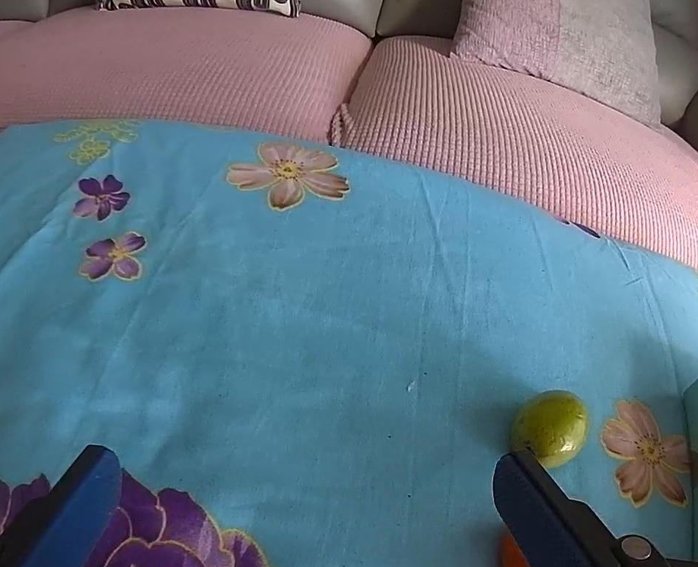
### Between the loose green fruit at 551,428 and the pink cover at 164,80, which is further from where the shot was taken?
The pink cover.

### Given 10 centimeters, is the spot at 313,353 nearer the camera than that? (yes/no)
No.

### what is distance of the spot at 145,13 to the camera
59 centimeters.

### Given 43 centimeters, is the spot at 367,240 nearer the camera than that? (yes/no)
Yes.

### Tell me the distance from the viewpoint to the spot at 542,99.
56 centimeters.

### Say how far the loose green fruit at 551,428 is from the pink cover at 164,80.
49 centimeters.

